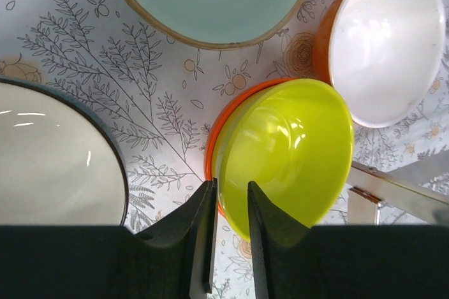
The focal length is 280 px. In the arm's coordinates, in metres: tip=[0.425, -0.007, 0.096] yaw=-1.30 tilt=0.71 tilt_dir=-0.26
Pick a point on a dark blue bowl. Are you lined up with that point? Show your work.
Dark blue bowl: at (27, 159)
Going straight down, the gripper lands at: (190, 146)
Offset right in the image ≈ -0.112 m
Offset up in the image ≈ 0.002 m
Image right, in the arm's axes = (cos(yaw), sin(yaw)) = (cos(-1.30), sin(-1.30)) = (0.267, -0.964)
Image up, in the arm's axes = (-sin(yaw), cos(yaw)) = (0.964, 0.267)
Move = offset right * image right + offset up * image up = -0.112 * (0.267, -0.964) + 0.002 * (0.964, 0.267) = (-0.028, 0.109) m
Target = tip + move = (0.425, -0.007) + (-0.028, 0.109) = (0.397, 0.102) m
Length of the move = sqrt((-0.028)^2 + 0.109^2) = 0.113 m
Lined up (within 0.02 m)? 0.113 >= 0.02, so no
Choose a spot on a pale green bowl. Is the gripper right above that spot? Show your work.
Pale green bowl: at (212, 12)
Going straight down, the gripper lands at: (190, 146)
Offset right in the image ≈ 0.005 m
Offset up in the image ≈ 0.092 m
Image right, in the arm's axes = (cos(yaw), sin(yaw)) = (cos(-1.30), sin(-1.30)) = (0.267, -0.964)
Image up, in the arm's axes = (-sin(yaw), cos(yaw)) = (0.964, 0.267)
Move = offset right * image right + offset up * image up = 0.005 * (0.267, -0.964) + 0.092 * (0.964, 0.267) = (0.090, 0.020) m
Target = tip + move = (0.425, -0.007) + (0.090, 0.020) = (0.515, 0.013) m
Length of the move = sqrt(0.090^2 + 0.020^2) = 0.092 m
Lined up (within 0.02 m)? 0.092 >= 0.02, so no
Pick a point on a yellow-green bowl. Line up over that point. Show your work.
Yellow-green bowl: at (288, 146)
Going straight down, the gripper lands at: (190, 146)
Offset right in the image ≈ 0.073 m
Offset up in the image ≈ -0.001 m
Image right, in the arm's axes = (cos(yaw), sin(yaw)) = (cos(-1.30), sin(-1.30)) = (0.267, -0.964)
Image up, in the arm's axes = (-sin(yaw), cos(yaw)) = (0.964, 0.267)
Move = offset right * image right + offset up * image up = 0.073 * (0.267, -0.964) + (-0.001) * (0.964, 0.267) = (0.019, -0.071) m
Target = tip + move = (0.425, -0.007) + (0.019, -0.071) = (0.444, -0.078) m
Length of the move = sqrt(0.019^2 + (-0.071)^2) = 0.073 m
Lined up before moving (within 0.02 m)? 0.073 >= 0.02, so no
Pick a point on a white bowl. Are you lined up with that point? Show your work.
White bowl: at (384, 53)
Going straight down, the gripper lands at: (190, 146)
Offset right in the image ≈ 0.160 m
Offset up in the image ≈ 0.074 m
Image right, in the arm's axes = (cos(yaw), sin(yaw)) = (cos(-1.30), sin(-1.30)) = (0.267, -0.964)
Image up, in the arm's axes = (-sin(yaw), cos(yaw)) = (0.964, 0.267)
Move = offset right * image right + offset up * image up = 0.160 * (0.267, -0.964) + 0.074 * (0.964, 0.267) = (0.114, -0.134) m
Target = tip + move = (0.425, -0.007) + (0.114, -0.134) = (0.539, -0.141) m
Length of the move = sqrt(0.114^2 + (-0.134)^2) = 0.176 m
Lined up (within 0.02 m)? 0.176 >= 0.02, so no
